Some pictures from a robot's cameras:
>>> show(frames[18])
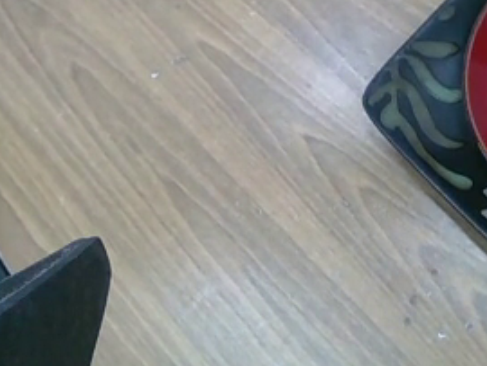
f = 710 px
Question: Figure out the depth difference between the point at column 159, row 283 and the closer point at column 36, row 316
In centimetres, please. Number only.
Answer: 28.1

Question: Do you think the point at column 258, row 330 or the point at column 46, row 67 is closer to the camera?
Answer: point at column 258, row 330

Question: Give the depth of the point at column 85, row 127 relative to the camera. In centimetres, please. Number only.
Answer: 45.6

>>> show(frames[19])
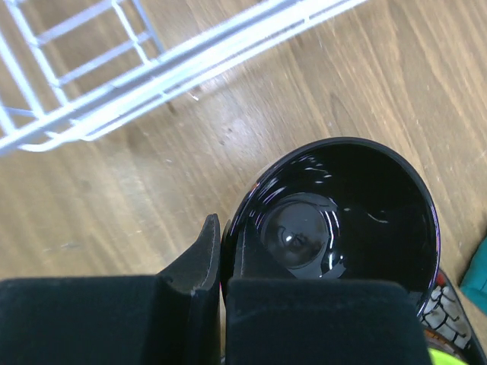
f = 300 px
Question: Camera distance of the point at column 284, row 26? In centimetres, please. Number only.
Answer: 22.0

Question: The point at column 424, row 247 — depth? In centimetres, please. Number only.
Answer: 14.5

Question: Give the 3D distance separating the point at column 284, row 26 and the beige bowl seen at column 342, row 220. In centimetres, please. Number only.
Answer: 14.9

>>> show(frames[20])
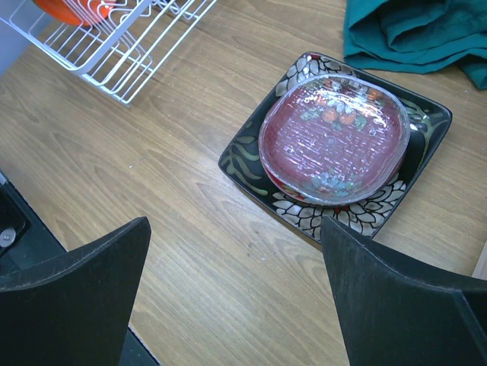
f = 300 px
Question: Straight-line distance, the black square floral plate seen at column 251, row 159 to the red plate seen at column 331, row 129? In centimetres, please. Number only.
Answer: 9.7

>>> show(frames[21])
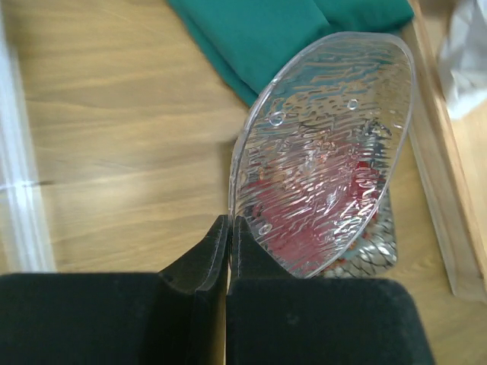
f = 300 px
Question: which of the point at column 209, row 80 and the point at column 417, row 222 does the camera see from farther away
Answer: point at column 417, row 222

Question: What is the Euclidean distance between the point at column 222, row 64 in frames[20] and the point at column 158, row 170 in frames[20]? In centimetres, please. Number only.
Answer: 18.4

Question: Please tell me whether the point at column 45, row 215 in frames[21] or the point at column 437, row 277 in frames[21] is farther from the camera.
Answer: point at column 437, row 277 in frames[21]

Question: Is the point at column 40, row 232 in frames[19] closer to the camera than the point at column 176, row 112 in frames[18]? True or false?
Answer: true

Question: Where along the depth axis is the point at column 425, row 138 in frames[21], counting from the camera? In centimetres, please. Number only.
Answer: 38.7

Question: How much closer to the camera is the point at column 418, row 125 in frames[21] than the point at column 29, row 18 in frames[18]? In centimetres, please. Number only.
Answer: 11.3

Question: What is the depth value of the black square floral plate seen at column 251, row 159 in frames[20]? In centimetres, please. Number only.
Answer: 35.8

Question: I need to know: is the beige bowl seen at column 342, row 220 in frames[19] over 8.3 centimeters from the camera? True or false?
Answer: true

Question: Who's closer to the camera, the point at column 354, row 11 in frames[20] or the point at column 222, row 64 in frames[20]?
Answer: point at column 354, row 11 in frames[20]

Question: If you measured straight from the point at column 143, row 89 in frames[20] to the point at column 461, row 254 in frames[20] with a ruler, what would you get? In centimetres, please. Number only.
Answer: 46.8

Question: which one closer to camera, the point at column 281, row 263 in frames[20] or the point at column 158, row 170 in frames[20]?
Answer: point at column 281, row 263 in frames[20]

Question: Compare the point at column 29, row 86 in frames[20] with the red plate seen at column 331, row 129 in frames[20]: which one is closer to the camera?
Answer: red plate seen at column 331, row 129 in frames[20]

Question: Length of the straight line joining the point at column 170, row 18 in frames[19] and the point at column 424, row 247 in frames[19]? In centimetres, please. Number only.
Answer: 22.6

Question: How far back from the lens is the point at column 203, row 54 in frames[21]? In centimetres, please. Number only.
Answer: 33.3

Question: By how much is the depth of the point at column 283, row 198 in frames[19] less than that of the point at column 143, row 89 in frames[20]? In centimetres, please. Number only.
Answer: 30.4

